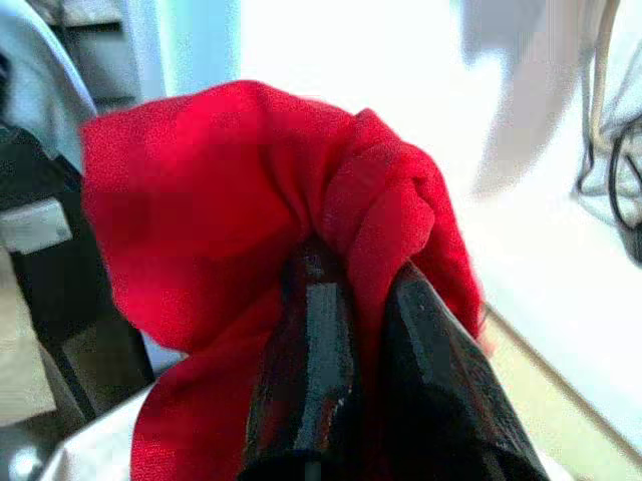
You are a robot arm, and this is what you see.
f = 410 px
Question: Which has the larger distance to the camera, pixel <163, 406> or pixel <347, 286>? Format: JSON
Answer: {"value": "pixel <163, 406>"}

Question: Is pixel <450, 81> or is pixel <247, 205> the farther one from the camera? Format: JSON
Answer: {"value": "pixel <450, 81>"}

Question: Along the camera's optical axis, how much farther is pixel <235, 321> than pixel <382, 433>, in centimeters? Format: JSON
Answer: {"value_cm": 3.6}

